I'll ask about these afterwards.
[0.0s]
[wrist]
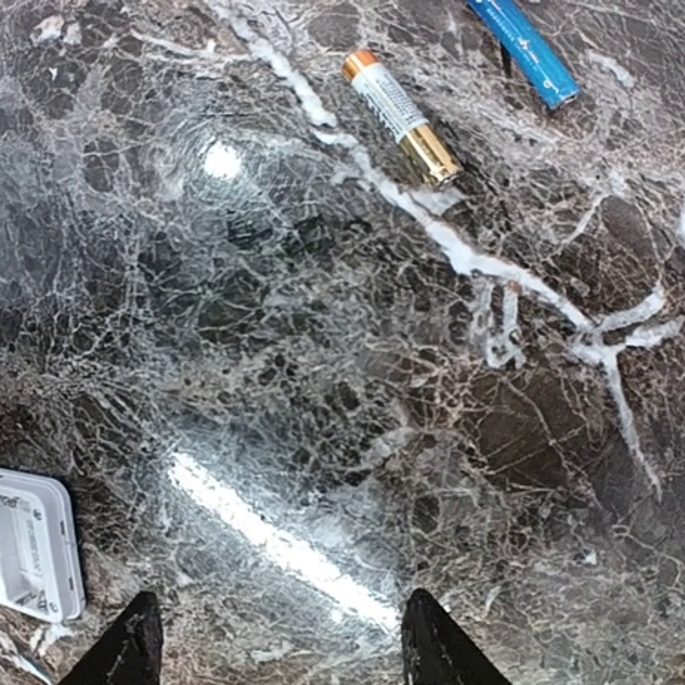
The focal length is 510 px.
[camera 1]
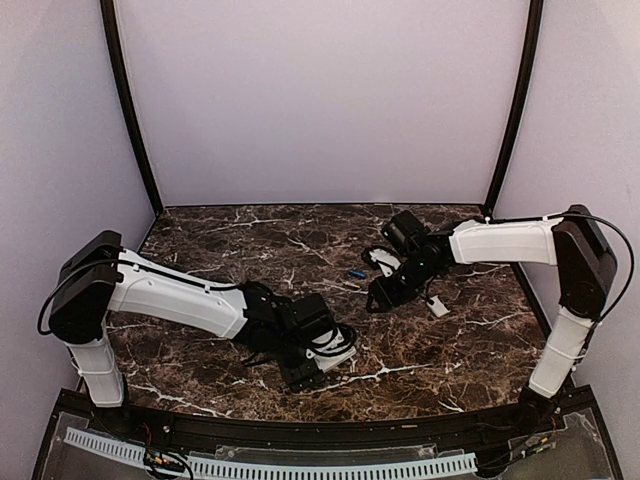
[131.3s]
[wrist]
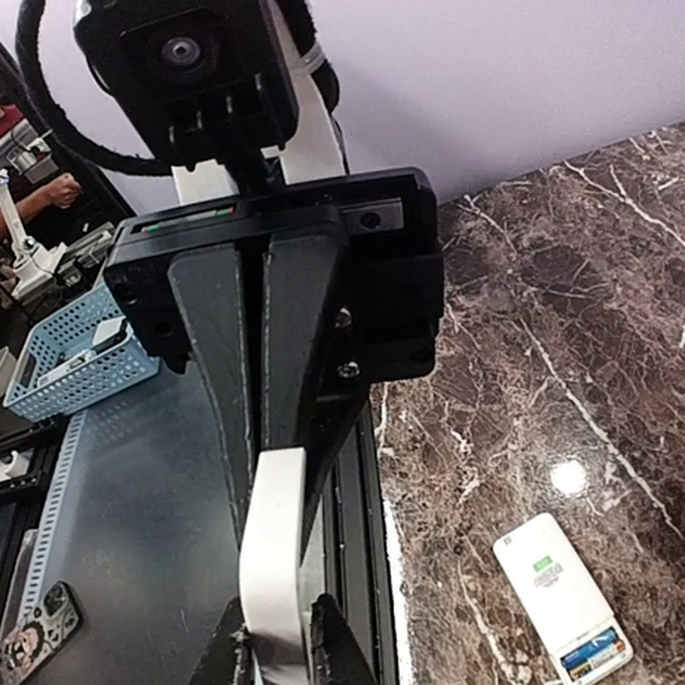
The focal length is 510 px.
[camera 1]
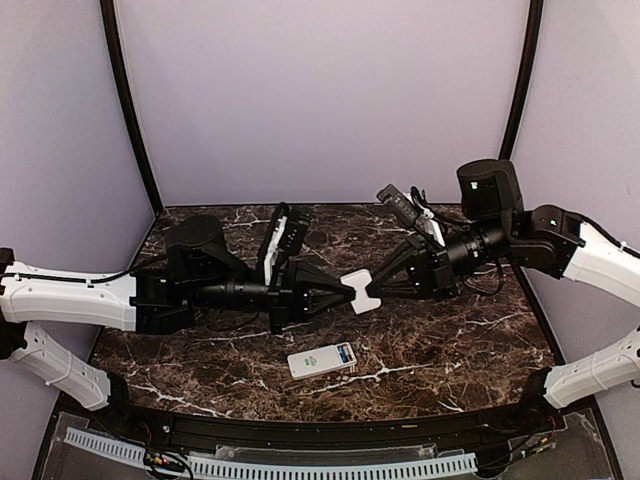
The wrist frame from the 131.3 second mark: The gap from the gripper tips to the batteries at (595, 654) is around 32 cm.
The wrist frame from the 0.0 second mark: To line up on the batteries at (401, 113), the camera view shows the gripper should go up.
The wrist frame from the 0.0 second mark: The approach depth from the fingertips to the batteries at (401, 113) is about 7 cm.
